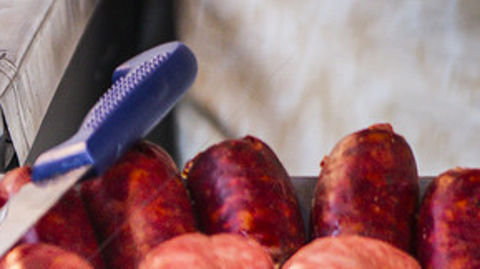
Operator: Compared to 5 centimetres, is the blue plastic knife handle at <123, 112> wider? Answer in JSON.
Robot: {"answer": false}
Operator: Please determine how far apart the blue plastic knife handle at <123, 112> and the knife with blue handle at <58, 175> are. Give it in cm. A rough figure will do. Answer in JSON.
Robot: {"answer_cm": 6}
